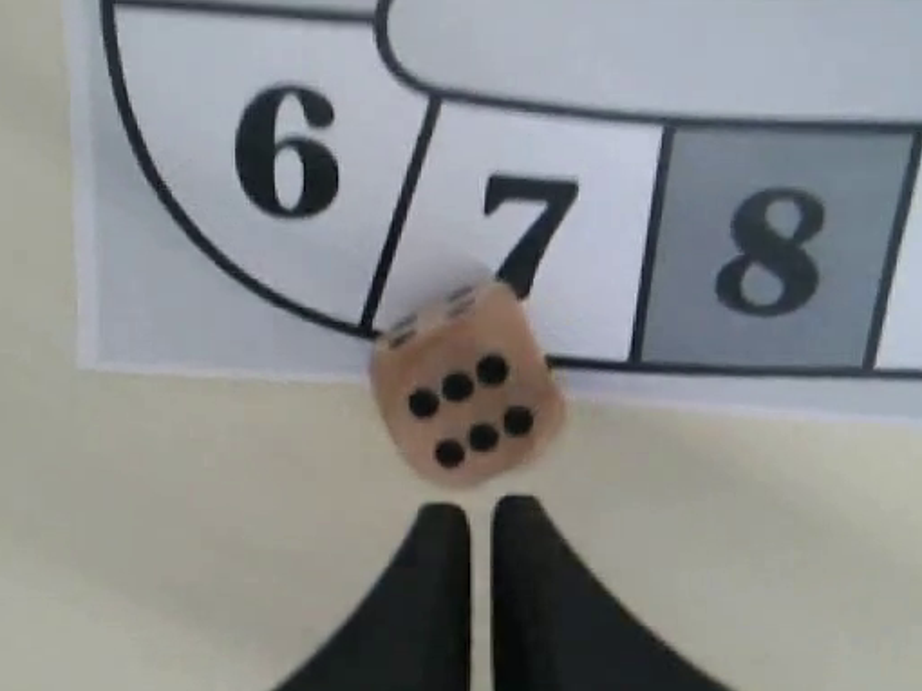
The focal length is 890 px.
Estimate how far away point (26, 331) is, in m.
0.179
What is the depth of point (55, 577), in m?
0.196
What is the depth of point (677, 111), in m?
0.165
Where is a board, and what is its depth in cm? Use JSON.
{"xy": [742, 176], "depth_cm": 16.8}
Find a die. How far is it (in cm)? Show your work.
Position in the image: (469, 395)
Edges: (427, 308), (501, 471)
Apparent size = √((501 − 427)² + (471 − 308)²) = 179 px
True size ≈ 3.3 cm
Depth = focal length × true size / apparent size = 890 × 3.3 / 179 = 16.4 cm
